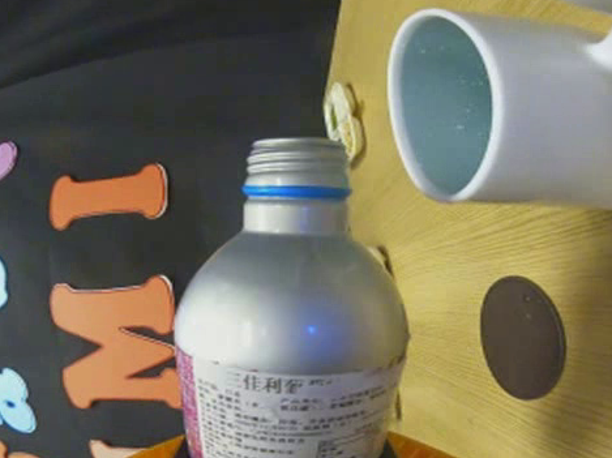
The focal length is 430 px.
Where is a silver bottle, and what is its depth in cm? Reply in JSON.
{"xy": [290, 326], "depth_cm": 9.1}
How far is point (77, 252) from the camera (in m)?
0.862
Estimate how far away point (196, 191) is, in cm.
85.6
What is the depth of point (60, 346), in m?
0.872
